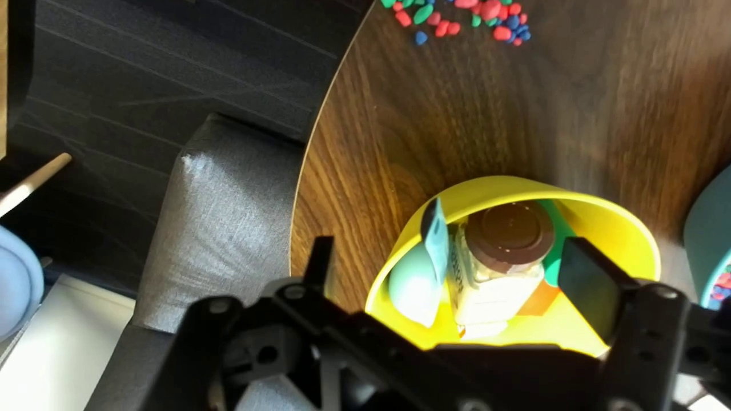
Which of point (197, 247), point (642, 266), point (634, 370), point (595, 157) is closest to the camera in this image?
point (634, 370)

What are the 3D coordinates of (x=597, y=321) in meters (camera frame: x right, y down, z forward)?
(0.073, 0.037, 0.135)

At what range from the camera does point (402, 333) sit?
0.890 ft

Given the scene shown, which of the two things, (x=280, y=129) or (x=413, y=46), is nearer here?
(x=413, y=46)

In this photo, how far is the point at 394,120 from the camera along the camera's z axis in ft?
0.801

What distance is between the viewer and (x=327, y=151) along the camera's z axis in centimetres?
25.3

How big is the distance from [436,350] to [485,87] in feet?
0.589

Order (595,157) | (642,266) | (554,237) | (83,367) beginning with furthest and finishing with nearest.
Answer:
(83,367)
(595,157)
(642,266)
(554,237)

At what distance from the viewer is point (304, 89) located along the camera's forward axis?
1.193 meters

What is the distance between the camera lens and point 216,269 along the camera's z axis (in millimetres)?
1109

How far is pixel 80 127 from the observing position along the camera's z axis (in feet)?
3.971

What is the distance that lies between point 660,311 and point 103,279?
1.838 meters

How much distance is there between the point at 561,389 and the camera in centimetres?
8.3

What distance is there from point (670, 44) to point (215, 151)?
940 mm

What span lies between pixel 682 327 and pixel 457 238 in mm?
159

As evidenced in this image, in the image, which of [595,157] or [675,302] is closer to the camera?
[675,302]

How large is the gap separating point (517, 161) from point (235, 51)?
1.032 meters

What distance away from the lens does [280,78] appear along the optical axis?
3.828ft

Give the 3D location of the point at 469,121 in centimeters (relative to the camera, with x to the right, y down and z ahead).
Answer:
(5.9, -5.1, 24.8)

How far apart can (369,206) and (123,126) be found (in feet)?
3.921

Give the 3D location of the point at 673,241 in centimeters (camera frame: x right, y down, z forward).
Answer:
(23.2, 2.6, 32.1)

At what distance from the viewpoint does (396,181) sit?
0.270m

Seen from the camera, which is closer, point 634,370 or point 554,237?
point 634,370
